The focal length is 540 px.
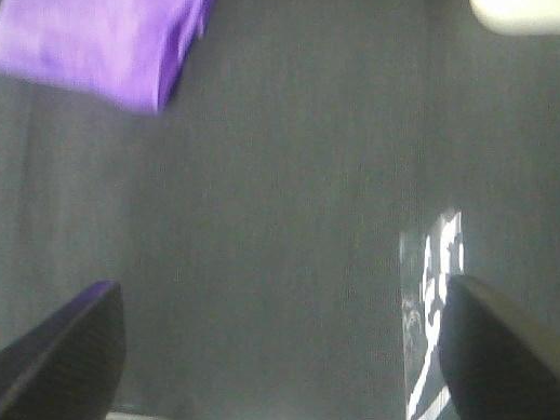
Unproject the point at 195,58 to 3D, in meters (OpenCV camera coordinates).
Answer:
(-0.070, -0.126, 0.443)

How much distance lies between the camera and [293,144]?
42.5 cm

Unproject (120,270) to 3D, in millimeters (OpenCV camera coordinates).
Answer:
(-129, 49, 443)

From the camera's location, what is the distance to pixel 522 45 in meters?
0.399

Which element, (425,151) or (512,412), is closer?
(512,412)

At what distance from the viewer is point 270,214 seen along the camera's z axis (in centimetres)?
42.5

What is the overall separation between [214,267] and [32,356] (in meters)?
0.347

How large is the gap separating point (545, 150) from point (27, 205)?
0.413 metres

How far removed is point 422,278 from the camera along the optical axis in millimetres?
404

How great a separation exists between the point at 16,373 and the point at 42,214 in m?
0.411

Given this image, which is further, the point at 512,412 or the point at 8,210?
the point at 8,210

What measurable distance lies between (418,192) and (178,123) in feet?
0.656

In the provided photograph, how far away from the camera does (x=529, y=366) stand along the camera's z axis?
0.087 m

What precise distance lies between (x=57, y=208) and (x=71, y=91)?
3.98 inches

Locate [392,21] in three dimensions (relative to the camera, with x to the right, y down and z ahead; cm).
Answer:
(8.8, -14.8, 41.6)

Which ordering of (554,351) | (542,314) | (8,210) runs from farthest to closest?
(8,210) → (542,314) → (554,351)

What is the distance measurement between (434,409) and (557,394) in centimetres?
34.8

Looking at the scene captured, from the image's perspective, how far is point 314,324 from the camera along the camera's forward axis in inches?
16.38

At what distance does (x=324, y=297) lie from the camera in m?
0.415

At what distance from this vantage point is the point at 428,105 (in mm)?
408

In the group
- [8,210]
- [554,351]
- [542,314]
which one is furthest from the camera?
[8,210]

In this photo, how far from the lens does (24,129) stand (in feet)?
1.529

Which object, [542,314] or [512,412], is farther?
[542,314]
